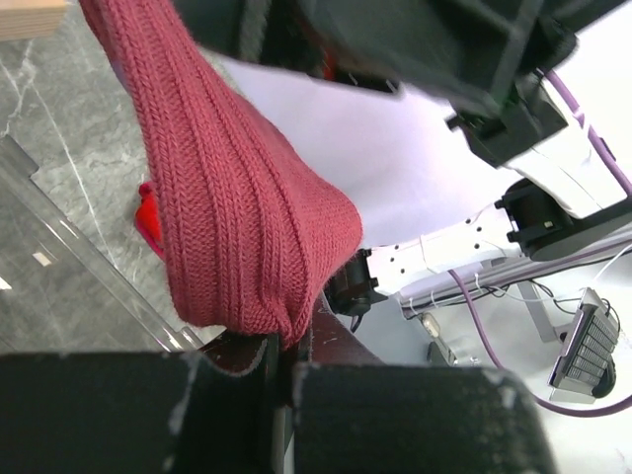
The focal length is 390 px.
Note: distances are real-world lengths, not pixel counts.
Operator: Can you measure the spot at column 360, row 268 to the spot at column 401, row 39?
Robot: 475 mm
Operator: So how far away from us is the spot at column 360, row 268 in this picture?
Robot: 560 mm
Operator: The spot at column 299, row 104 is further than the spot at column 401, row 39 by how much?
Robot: 680 mm
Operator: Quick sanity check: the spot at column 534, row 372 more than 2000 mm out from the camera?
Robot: no
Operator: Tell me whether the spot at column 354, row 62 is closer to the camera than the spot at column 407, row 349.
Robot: yes
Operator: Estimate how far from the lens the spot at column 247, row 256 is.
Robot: 87 mm
